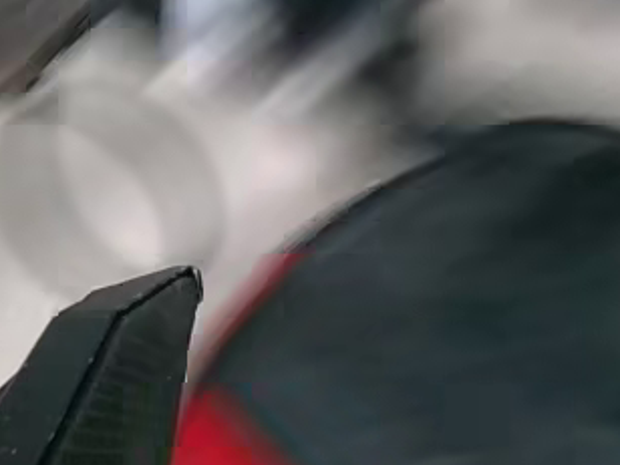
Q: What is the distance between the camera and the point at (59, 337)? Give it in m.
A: 0.080 meters
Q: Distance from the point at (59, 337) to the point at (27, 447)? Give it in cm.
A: 1.6 centimeters
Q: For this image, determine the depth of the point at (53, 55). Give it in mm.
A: 218 millimeters
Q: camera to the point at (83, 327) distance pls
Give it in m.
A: 0.081 meters
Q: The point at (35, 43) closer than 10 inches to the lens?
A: yes
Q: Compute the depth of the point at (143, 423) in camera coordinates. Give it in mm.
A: 85 millimeters
